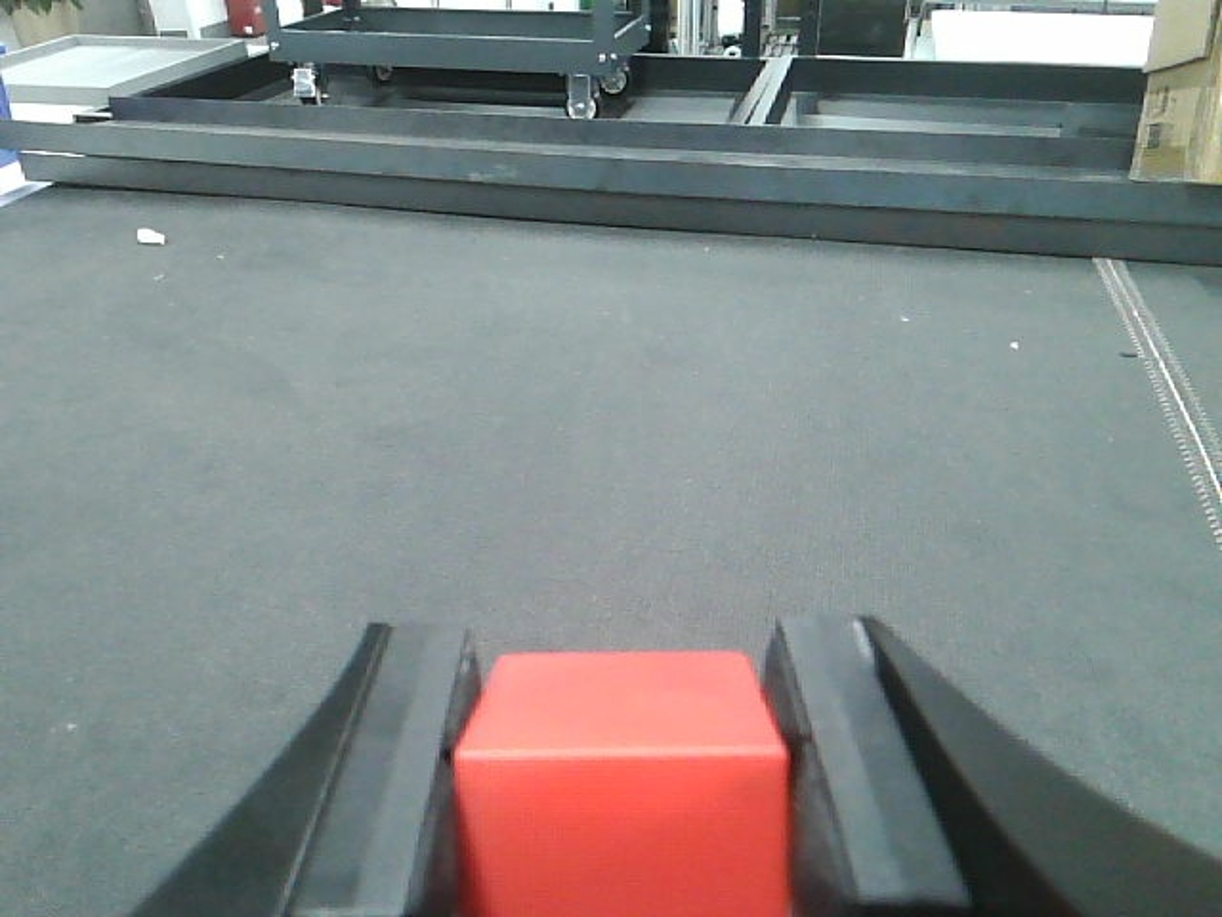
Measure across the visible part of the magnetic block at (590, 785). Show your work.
Physical size ~ 3.3 cm
Edge pixels: (457, 785), (785, 785)
Apparent size = 785 - 457 = 328 px
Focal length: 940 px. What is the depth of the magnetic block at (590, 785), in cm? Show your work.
Distance from the camera = focal length * physical size / apparent size = 940 * 3.3 / 328 = 9.5 cm
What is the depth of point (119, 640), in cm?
52.6
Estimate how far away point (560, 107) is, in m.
1.803
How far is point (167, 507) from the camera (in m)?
0.632
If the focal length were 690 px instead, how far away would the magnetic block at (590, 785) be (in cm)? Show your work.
Distance from the camera = focal length * physical size / apparent size = 690 * 3.3 / 328 = 6.9 cm
